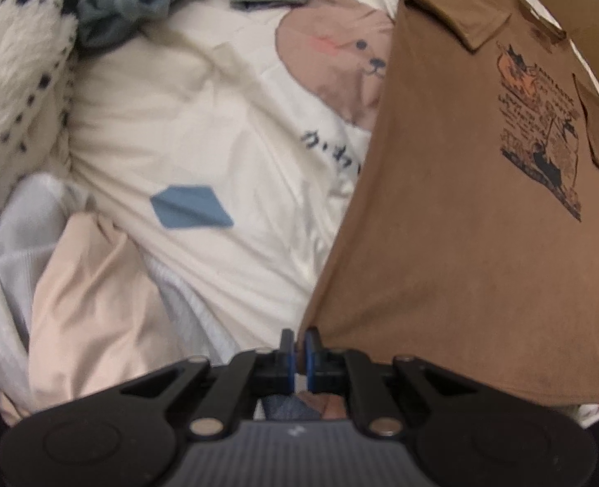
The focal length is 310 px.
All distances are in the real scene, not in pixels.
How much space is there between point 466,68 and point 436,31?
0.057m

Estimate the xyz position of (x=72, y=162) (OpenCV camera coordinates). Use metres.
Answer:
(-0.206, -0.079, 0.217)

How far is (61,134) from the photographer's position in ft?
0.654

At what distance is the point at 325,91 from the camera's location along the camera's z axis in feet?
0.798

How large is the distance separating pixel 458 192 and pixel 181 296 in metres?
0.253

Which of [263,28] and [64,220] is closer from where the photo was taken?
[64,220]

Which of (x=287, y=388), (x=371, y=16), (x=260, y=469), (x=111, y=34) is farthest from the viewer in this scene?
(x=371, y=16)

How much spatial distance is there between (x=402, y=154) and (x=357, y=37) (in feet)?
0.461

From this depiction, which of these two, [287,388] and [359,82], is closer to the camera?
[287,388]

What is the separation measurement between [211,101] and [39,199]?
16.2 cm

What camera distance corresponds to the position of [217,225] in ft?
0.770

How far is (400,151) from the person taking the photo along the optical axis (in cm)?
24.2

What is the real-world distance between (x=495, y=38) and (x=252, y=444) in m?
0.488

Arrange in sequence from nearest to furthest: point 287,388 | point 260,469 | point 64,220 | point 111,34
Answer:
point 260,469, point 287,388, point 64,220, point 111,34

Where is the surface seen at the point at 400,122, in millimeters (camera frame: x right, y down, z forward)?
(87, -106, 244)

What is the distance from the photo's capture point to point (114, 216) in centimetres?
22.2

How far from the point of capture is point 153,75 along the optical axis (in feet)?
0.732

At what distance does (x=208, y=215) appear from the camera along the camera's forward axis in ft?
0.766

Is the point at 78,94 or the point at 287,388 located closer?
the point at 287,388

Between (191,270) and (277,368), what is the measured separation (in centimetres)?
15.6

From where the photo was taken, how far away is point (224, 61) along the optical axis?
0.227 meters

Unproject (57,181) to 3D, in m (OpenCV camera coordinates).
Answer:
(-0.159, -0.045, 0.154)

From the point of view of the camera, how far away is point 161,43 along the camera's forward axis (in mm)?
221
